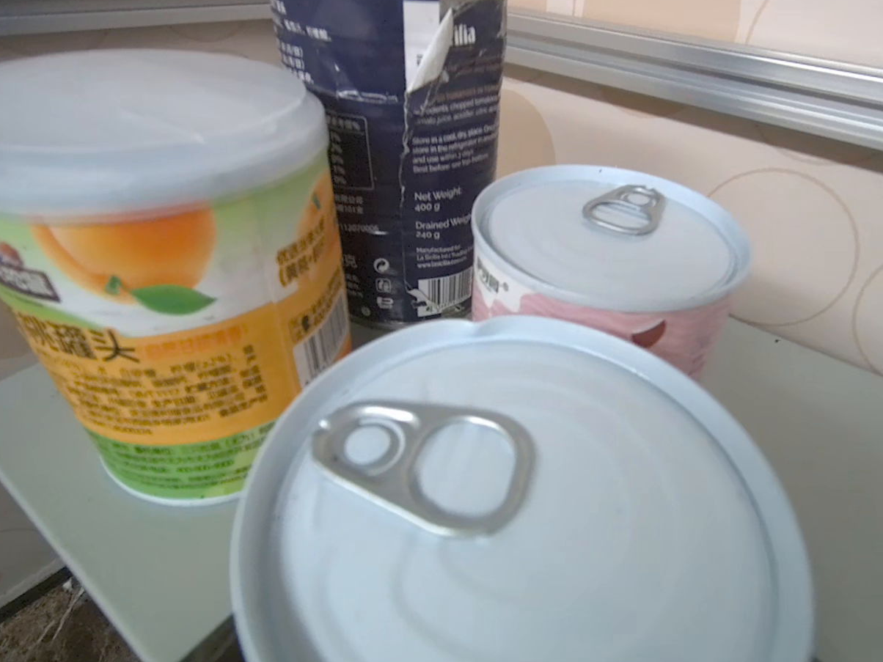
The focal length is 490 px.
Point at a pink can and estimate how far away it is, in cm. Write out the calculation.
Pixel: (606, 247)
Edge pixels: (472, 224), (731, 291)
Apparent size = √((731 - 472)² + (291 - 224)²) = 268 px
Actual size ≈ 6.7 cm
Distance from the camera = focal length · actual size / apparent size = 490 · 6.7 / 268 = 12.2 cm
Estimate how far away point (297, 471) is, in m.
0.080
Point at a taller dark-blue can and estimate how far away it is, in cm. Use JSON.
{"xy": [390, 27], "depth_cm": 13.1}
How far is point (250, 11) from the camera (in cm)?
42.1
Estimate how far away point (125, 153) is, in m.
0.083
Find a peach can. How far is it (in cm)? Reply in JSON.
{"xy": [126, 177], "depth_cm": 8.3}
